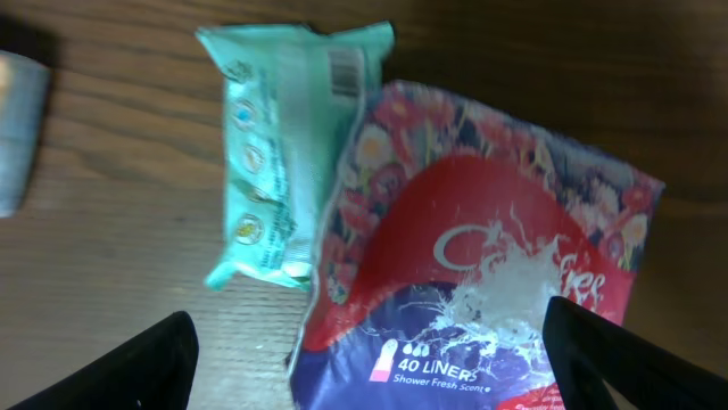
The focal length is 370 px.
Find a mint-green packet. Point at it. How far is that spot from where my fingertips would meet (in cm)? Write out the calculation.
Where the fingertips would meet: pixel (359, 339), depth ≈ 9.5 cm
Mint-green packet: pixel (302, 74), depth ≈ 15.3 cm
Ahead = object depth − fingertip depth = 15.3 − 9.5 = 5.8 cm
Right of the fingertips ≈ -2.4 cm
Down from the fingertips ≈ -8.8 cm
Straight-line distance = √(ahead² + right² + down²) = √(5.8² + (-2.4)² + (-8.8)²) = 10.8 cm
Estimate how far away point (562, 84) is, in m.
0.19
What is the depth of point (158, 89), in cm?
17.7
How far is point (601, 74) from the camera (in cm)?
19.4
